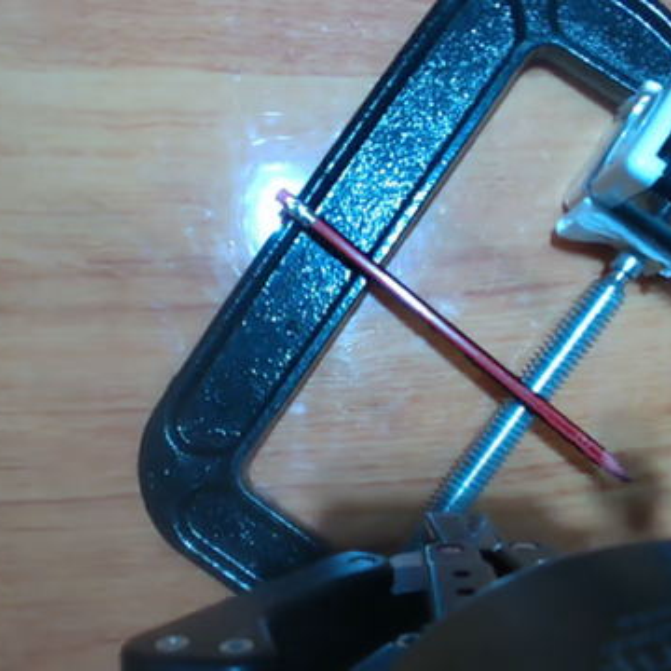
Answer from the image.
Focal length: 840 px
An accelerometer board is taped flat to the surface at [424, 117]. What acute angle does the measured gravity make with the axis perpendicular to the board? 2 deg.
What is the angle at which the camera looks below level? 89 deg.
